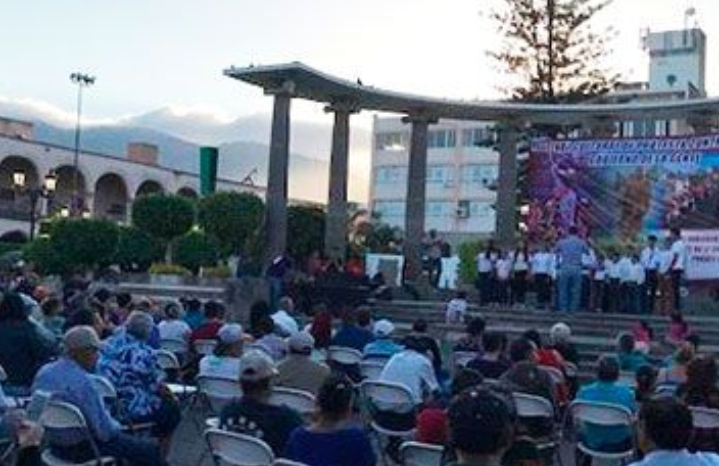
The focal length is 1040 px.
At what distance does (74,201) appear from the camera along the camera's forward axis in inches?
2267

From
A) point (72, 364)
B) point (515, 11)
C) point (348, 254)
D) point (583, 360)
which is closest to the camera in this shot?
point (72, 364)

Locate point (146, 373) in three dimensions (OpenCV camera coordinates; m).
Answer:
(-1.62, 1.06, 7.81)

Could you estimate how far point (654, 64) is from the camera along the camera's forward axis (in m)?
78.5

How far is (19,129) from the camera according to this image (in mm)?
63985

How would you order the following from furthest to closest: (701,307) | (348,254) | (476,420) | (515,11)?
(515,11), (348,254), (701,307), (476,420)

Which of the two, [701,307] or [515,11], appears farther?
[515,11]

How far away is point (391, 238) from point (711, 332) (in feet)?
104

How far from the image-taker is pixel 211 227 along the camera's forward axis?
95.3ft

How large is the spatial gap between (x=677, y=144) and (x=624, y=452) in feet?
51.2

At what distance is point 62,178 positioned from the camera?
61681 millimetres

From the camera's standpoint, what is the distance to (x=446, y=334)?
18.8m

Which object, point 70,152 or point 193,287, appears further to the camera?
point 70,152

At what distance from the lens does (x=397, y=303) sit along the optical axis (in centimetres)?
2283

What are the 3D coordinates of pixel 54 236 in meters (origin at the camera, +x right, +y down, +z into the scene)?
(-9.75, 0.09, 32.74)

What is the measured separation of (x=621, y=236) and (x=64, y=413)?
1828 cm

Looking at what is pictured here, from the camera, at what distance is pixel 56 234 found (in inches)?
1288

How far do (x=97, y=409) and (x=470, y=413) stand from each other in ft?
11.7

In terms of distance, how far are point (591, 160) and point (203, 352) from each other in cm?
1406

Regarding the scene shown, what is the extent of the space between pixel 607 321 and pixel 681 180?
4.27 m

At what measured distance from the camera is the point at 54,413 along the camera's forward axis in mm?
6487

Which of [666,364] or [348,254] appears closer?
[666,364]

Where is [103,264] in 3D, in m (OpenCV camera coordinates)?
(-8.19, 1.01, 32.88)
